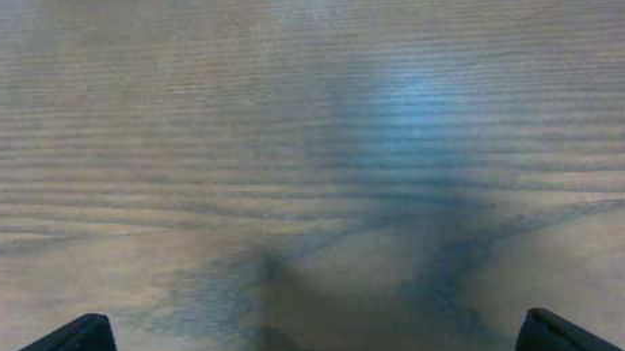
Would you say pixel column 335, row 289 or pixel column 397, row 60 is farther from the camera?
pixel column 397, row 60

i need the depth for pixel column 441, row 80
about 8.8 inches

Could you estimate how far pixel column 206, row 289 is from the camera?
about 7.4 inches

